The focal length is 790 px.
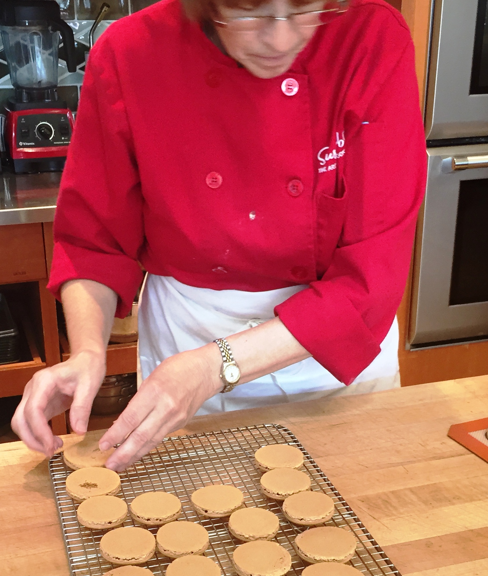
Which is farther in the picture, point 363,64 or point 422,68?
point 422,68

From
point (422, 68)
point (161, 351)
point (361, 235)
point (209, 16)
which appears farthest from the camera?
point (422, 68)

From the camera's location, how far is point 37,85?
7.64 ft

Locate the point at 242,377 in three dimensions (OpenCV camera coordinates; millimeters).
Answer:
(-2, 114, 1012)

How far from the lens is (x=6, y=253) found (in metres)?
1.95

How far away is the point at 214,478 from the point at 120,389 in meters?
1.36

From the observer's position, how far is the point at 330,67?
3.70ft

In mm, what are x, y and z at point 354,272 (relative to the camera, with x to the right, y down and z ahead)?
(152, -21, 1083)

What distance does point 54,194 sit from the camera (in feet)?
6.69

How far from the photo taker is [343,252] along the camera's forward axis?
1097 mm

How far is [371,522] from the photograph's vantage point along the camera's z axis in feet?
3.01

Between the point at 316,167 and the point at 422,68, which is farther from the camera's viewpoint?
the point at 422,68

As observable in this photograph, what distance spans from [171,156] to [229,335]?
0.27 metres

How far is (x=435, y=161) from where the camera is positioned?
203 centimetres

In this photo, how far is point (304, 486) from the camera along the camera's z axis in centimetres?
95

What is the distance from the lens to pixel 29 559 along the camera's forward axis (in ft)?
2.80

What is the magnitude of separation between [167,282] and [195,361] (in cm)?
38

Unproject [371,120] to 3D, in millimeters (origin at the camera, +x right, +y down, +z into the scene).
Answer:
(178, -234, 1106)

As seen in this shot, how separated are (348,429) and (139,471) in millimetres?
298

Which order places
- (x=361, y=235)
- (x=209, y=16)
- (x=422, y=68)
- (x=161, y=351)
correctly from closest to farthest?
1. (x=209, y=16)
2. (x=361, y=235)
3. (x=161, y=351)
4. (x=422, y=68)

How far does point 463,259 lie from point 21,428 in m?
1.52

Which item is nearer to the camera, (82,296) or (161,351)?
(82,296)

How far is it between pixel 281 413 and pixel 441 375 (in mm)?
1247
